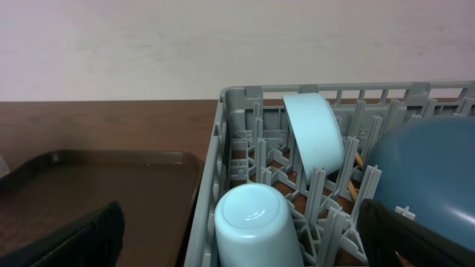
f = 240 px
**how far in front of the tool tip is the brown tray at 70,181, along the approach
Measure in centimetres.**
The brown tray at 70,181: 22.7 cm.

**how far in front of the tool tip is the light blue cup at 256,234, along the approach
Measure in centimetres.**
The light blue cup at 256,234: 4.5 cm.

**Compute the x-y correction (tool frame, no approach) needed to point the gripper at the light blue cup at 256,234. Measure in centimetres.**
Go 1.4 cm right and 5.7 cm down.

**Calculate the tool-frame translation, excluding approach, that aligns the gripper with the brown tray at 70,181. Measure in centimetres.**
The gripper should go 25.4 cm left and 14.8 cm down.

